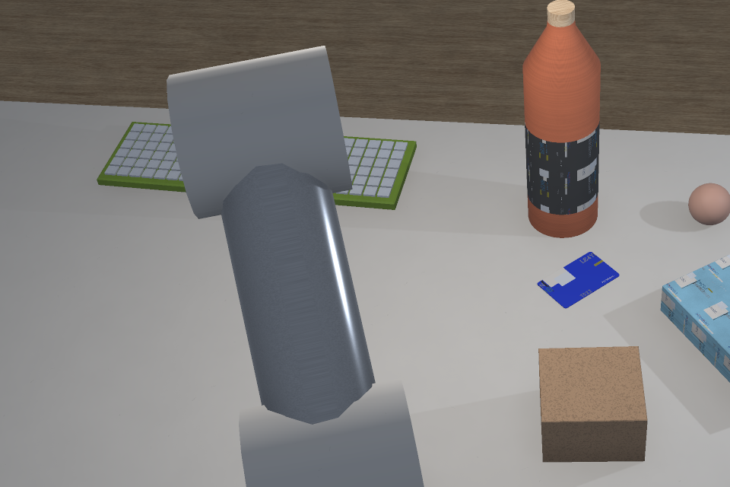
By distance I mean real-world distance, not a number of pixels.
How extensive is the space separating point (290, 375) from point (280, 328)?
0.03 metres

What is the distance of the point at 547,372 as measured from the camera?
4.027 ft

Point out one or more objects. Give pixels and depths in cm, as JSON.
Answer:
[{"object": "box", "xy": [592, 405], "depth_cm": 119.0}, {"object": "bottle", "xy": [562, 127], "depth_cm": 134.4}]

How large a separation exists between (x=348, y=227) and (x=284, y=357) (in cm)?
84.1

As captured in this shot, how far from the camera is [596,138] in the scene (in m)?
1.38

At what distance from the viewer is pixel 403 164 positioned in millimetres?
1584

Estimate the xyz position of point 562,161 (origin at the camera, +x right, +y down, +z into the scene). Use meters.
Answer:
(0.233, -0.097, 1.380)

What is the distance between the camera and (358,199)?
1.54m

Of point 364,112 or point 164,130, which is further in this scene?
point 364,112

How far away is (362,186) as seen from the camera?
1.56 meters

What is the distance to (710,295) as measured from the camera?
131.2 centimetres

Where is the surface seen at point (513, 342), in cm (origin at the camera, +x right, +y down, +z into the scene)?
(17.2, 11.5, 135.5)

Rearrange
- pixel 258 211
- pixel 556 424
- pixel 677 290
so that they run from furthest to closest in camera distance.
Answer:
1. pixel 677 290
2. pixel 556 424
3. pixel 258 211

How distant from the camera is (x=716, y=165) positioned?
1.53m

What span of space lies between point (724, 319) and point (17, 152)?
1.04 metres

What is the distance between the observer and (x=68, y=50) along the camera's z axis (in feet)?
10.92

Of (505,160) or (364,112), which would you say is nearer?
(505,160)

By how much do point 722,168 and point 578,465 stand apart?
50.6 cm
